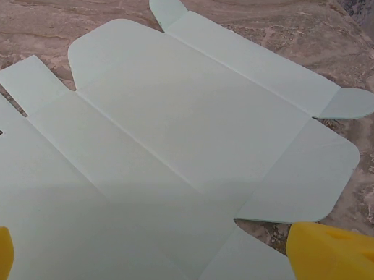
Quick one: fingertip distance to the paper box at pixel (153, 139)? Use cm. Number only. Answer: 10.0
